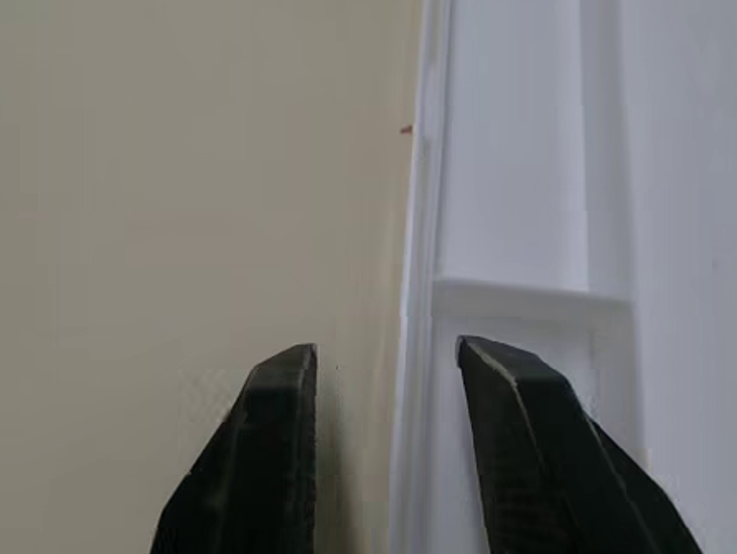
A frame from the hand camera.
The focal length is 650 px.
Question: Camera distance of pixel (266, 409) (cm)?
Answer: Around 7.6 cm.

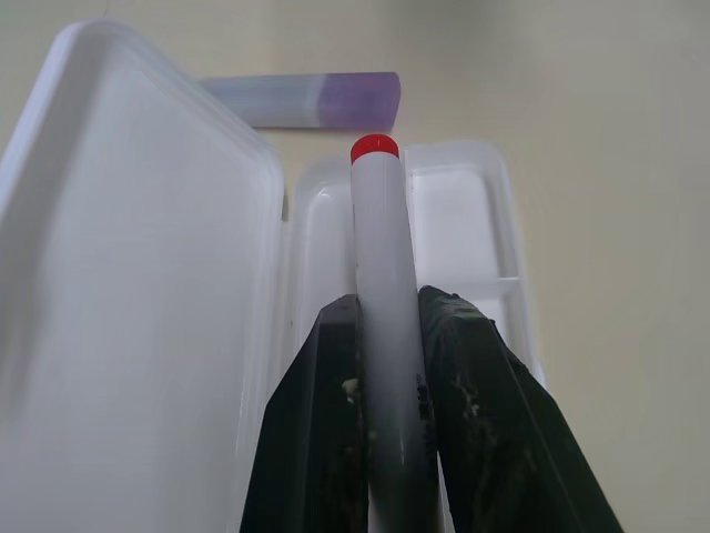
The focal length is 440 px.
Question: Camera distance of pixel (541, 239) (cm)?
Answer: Around 16.4 cm.

